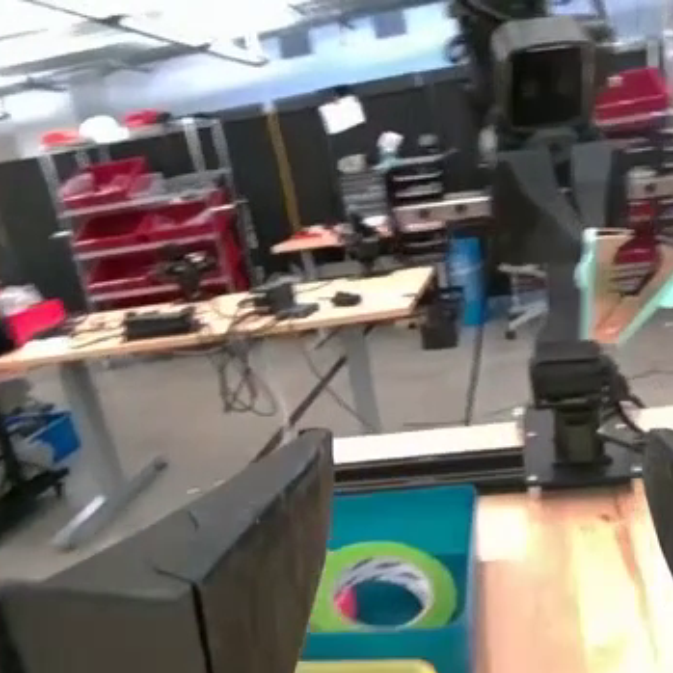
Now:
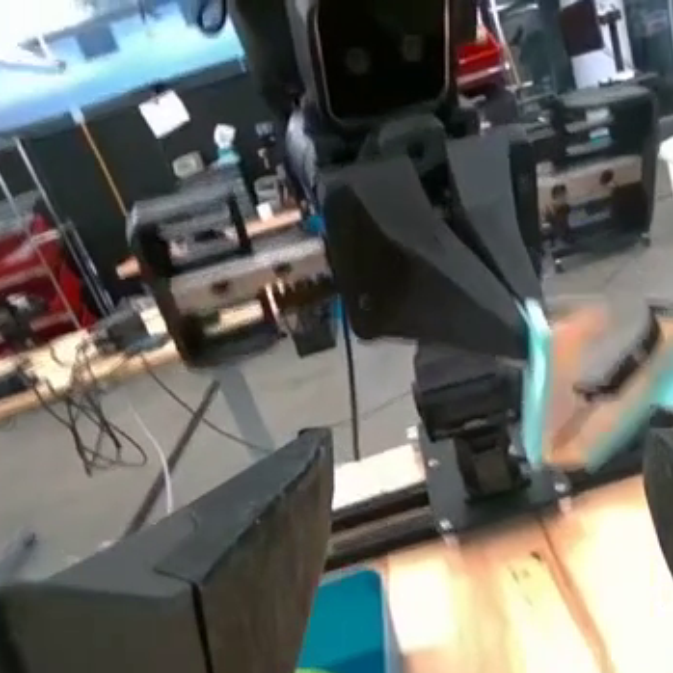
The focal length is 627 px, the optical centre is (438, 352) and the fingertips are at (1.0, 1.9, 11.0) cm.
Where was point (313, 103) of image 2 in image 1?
[501, 114]
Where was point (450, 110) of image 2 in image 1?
[585, 128]
